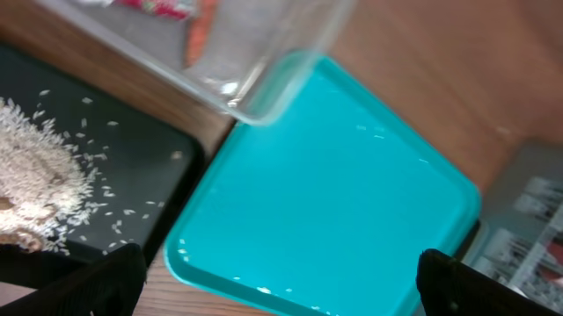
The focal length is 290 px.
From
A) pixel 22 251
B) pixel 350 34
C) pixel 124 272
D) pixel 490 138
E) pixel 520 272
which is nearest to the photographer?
pixel 124 272

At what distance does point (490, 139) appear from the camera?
0.46 meters

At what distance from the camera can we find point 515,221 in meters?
0.43

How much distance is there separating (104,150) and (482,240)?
0.54 meters

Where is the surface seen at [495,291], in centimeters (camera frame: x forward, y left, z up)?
(6.5, -4.9, -3.1)

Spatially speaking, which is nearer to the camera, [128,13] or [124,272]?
[124,272]

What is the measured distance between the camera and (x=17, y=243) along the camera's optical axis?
265 mm

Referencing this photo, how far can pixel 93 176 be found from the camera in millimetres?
278

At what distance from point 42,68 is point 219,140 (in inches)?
6.54

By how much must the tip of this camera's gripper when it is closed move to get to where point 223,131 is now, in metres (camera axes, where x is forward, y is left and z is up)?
(0.218, 0.064, 0.064)

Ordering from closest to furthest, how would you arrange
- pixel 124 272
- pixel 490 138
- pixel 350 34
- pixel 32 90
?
pixel 124 272 → pixel 32 90 → pixel 350 34 → pixel 490 138

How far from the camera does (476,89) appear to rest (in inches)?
16.67

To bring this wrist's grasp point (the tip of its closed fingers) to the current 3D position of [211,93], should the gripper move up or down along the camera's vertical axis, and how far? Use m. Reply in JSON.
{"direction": "up", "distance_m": 0.102}

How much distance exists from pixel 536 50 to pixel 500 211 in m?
0.26

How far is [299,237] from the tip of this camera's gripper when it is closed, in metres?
0.29

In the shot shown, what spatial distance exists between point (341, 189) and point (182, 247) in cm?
21.0

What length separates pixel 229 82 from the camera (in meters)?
0.30

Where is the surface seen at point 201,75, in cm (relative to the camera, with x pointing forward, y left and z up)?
(28.8, 8.1, 8.4)

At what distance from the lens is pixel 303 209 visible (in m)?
0.37

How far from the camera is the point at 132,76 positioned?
0.27 metres

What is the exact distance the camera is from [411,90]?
0.39 meters

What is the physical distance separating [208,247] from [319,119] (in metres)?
0.20

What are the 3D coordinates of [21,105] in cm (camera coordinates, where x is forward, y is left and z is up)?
(24.6, 22.7, 4.7)

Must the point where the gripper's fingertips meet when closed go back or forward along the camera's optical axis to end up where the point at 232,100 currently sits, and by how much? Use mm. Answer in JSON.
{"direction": "forward", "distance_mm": 209}

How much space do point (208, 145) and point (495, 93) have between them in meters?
0.44

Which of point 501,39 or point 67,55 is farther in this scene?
point 501,39
